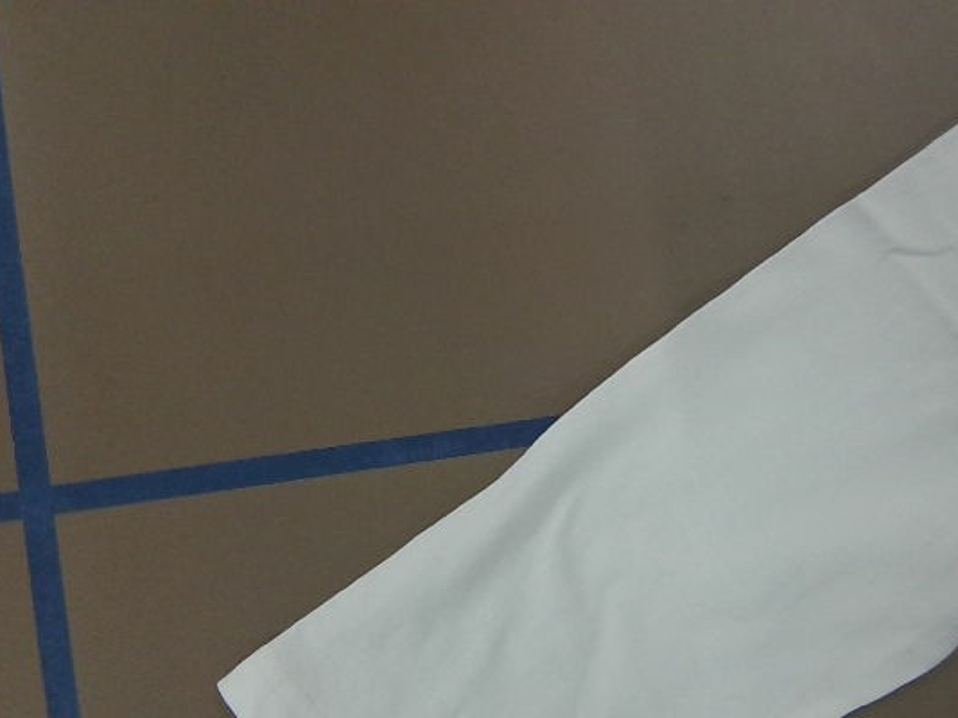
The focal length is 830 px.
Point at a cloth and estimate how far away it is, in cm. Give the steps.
Location: (774, 519)
Edge pixels: (664, 338), (914, 676)
Apparent span = √((914 - 664)² + (676 - 338)²) = 420 px
Physical span ≈ 15.9 cm
Distance = focal length × physical span / apparent span = 830 × 15.9 / 420 = 31.4 cm
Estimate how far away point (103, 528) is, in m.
0.28
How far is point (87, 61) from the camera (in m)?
0.29
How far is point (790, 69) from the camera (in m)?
0.33
